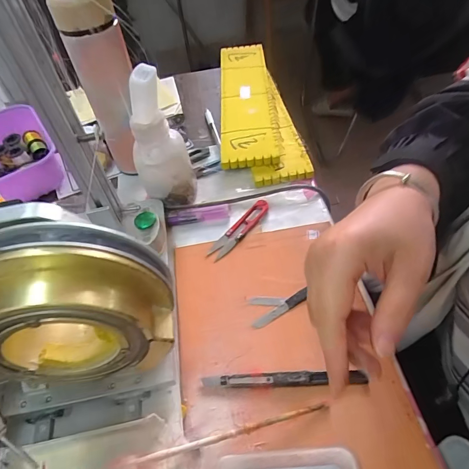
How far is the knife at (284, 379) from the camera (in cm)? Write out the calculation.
Edge pixels: (202, 382), (366, 376)
True size parallel to the image plane ≈ 14.3 cm
Size in the image = √((366 − 202)² + (382 − 376)²) = 164 px
Focal length ≈ 360 px
Depth = focal length × true size ÷ size in the image = 360 × 14.3 ÷ 164 = 31.4 cm
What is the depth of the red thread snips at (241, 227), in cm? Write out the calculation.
Edge pixels: (207, 257), (265, 200)
True size parallel to the image plane ≈ 9.7 cm
Size in the image = √((265 − 207)² + (257 − 200)²) = 81 px
Depth = focal length × true size ÷ size in the image = 360 × 9.7 ÷ 81 = 43.1 cm
